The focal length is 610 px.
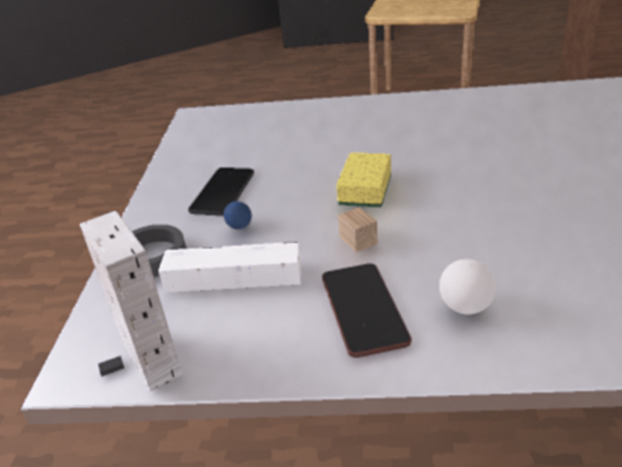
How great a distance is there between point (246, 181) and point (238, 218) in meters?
0.149

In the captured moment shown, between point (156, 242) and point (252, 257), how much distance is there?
0.195 m

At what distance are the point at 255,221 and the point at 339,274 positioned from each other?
0.198 metres

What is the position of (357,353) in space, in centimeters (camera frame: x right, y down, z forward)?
(5.2, 13.4, 68.1)

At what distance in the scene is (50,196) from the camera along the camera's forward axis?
240.4 cm

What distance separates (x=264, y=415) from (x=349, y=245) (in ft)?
0.950

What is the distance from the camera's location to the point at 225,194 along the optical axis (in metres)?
0.997

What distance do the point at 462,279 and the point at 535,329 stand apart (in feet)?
0.339

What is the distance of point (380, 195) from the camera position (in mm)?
925

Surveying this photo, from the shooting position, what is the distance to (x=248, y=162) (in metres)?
1.100

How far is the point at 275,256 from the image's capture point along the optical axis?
2.602ft

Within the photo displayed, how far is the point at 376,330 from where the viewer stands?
2.317 ft

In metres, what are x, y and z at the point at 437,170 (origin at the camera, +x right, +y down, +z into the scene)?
(0.212, -0.105, 1.016)

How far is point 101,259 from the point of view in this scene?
58.0cm

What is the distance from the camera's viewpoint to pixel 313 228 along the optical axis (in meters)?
0.906

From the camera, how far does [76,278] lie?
1.943 m

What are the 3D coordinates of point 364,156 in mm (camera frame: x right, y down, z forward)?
(87, -126, 997)
